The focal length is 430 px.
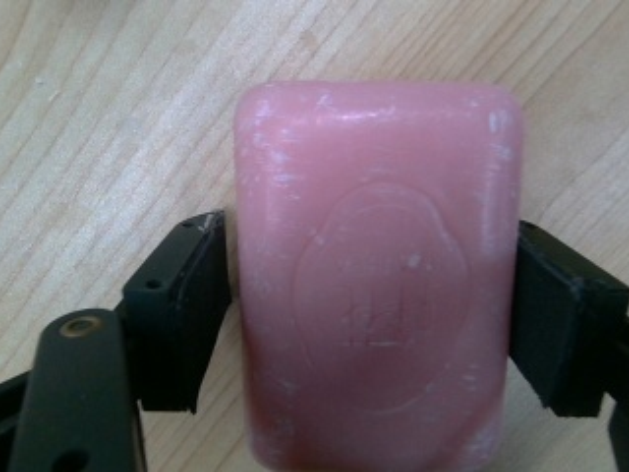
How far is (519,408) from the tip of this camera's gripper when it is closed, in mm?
61

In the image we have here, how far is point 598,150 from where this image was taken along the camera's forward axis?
102 mm

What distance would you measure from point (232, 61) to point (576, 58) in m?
0.078

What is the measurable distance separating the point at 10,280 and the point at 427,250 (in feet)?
0.335

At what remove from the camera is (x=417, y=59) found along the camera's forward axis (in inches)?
3.78

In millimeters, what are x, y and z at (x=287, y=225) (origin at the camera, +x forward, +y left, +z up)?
(73, 5, 2)

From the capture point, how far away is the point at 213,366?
0.109 meters

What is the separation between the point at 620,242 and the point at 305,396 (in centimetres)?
8.7

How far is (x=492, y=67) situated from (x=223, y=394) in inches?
4.08

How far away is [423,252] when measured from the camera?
0.073 m

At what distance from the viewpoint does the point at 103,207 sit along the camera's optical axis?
0.103 metres

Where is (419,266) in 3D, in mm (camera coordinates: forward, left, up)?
(73, -18, -5)

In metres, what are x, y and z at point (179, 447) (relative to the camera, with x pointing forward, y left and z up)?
(0.115, 0.037, -0.057)

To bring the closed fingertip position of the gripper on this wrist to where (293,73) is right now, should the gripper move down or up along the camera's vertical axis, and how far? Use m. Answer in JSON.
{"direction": "up", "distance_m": 0.044}

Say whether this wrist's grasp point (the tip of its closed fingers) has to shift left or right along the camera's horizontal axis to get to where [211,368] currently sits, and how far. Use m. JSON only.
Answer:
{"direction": "left", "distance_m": 0.035}

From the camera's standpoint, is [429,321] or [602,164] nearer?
[429,321]

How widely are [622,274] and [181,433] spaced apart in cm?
12.1

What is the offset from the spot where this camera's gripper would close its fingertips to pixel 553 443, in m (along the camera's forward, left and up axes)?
(0.003, -0.057, -0.049)

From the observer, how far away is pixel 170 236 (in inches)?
3.16

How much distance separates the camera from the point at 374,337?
0.076m

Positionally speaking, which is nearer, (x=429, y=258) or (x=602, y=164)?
(x=429, y=258)

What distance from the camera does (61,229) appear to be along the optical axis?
10.4cm

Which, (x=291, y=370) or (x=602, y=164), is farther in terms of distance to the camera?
(x=602, y=164)

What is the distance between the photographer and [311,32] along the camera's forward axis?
94 mm

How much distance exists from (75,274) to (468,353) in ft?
0.306
